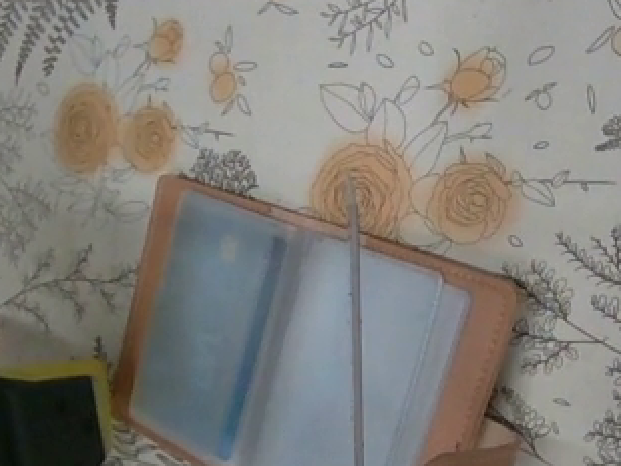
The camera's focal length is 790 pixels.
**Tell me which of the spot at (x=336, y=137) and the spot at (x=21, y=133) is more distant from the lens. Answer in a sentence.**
The spot at (x=21, y=133) lies farther out.

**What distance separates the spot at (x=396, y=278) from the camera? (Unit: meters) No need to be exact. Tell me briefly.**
About 0.25 m.

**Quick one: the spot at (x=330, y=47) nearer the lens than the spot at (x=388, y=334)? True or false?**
False.

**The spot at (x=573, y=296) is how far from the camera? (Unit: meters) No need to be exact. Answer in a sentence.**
The camera is 0.23 m from the spot at (x=573, y=296).

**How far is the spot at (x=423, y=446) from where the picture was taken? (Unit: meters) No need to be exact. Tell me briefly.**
Close to 0.24 m.

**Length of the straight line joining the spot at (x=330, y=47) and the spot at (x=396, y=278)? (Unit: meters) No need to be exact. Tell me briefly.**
approx 0.09 m

